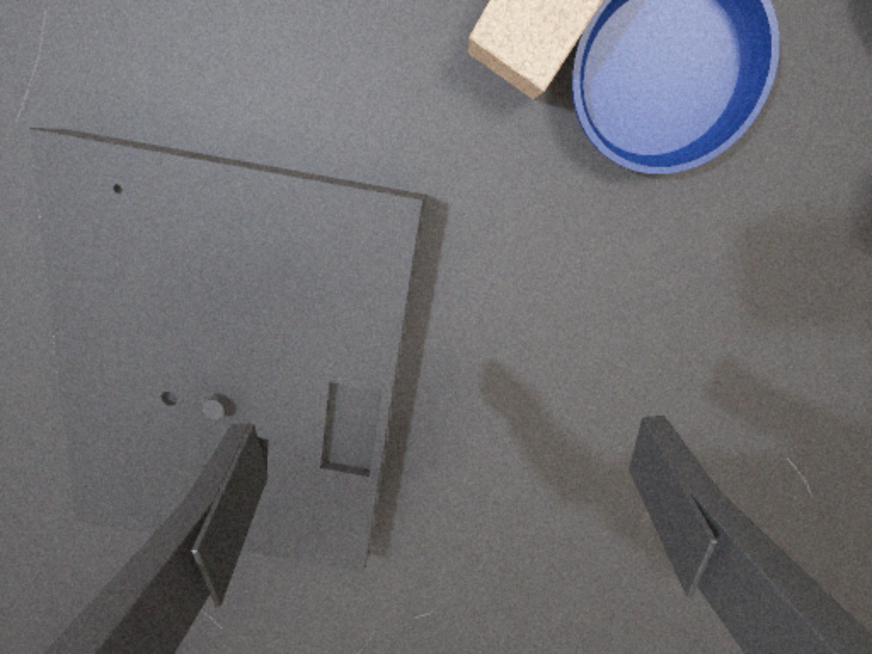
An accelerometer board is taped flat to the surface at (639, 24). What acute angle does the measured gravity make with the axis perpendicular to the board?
0 deg

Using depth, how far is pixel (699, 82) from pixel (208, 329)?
249 mm

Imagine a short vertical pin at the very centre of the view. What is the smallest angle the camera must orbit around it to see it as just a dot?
21 deg

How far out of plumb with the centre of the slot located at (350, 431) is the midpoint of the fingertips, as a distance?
85 mm

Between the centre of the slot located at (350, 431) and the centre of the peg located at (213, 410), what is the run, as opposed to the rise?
69 mm

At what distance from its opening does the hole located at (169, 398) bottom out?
4 mm

